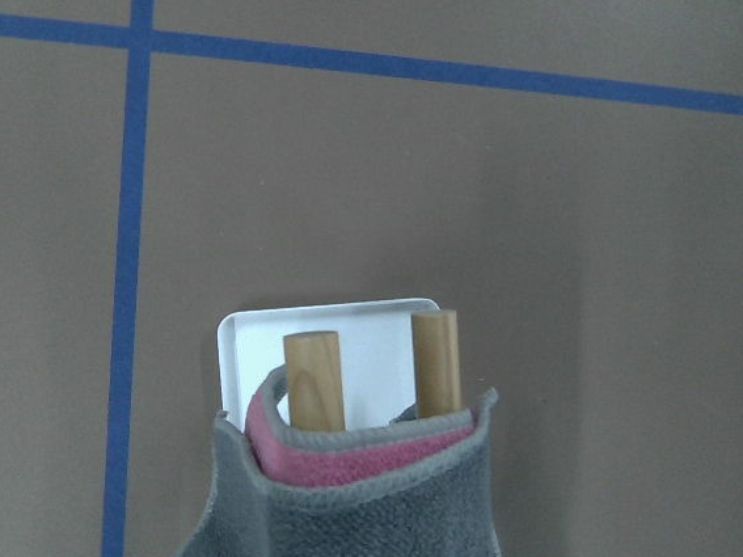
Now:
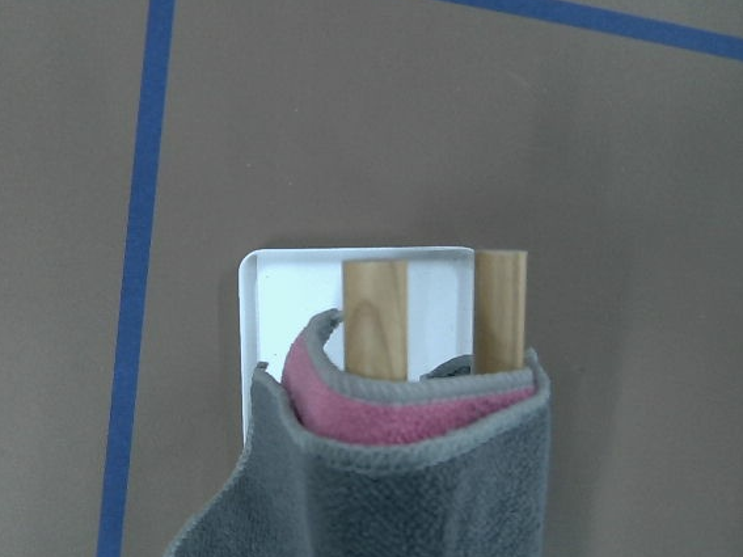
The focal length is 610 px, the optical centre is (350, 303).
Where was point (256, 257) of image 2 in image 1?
[233, 319]
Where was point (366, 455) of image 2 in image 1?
[306, 496]
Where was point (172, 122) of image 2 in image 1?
[150, 201]
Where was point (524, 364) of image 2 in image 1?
[463, 408]
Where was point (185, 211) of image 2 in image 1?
[166, 279]
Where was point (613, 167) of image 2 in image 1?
[558, 213]
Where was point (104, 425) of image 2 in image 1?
[100, 480]
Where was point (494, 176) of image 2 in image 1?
[448, 229]
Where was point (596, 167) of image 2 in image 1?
[542, 214]
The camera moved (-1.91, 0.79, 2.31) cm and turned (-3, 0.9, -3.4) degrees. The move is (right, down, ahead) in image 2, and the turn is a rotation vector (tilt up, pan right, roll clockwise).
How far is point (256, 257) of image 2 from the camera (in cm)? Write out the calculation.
Match in image 1: (233, 319)
Lens distortion: small
Corrected for the turn = (233, 319) rotated by (3, -0.9, 3.4) degrees = (223, 280)
Parallax in x = 223 - 256 = -33 px
Pixels from centre = 223 - 350 = -127 px
Depth = (focal length * move right - pixels from centre * move ahead) / parallax = (610 * (-1.91) - (-127) * 2.31) / (-33) = (-1165.1 - (-293.37)) / (-33) = -871.73 / (-33) = 26.4 cm
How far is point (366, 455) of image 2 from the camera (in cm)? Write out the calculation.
Match in image 1: (306, 496)
Lens distortion: small
Corrected for the turn = (306, 496) rotated by (3, -0.9, 3.4) degrees = (287, 458)
Parallax in x = 287 - 366 = -79 px
Pixels from centre = 287 - 350 = -63 px
Depth = (focal length * move right - pixels from centre * move ahead) / parallax = (610 * (-1.91) - (-63) * 2.31) / (-79) = (-1165.1 - (-145.53)) / (-79) = -1019.57 / (-79) = 12.9 cm
